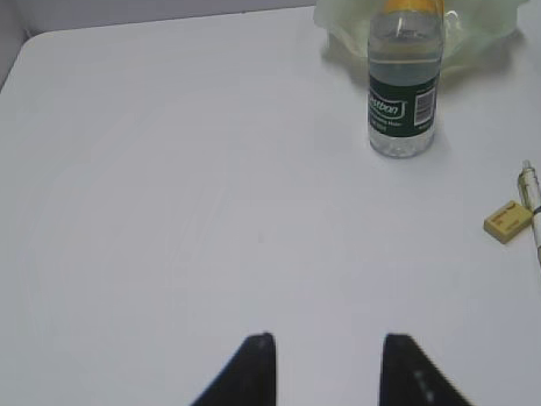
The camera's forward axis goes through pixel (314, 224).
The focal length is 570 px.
Express the bottle's location in a fingertip-centered frame whose axes match the camera (x right, y down, z forward). Units: cm.
[6.6, -17.1, 30.7]
Report the 3D vector pointing from the gripper's fingertips to the eraser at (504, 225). Axes: x right, y down, z forward. Units: cm.
[14.1, -3.0, 31.3]
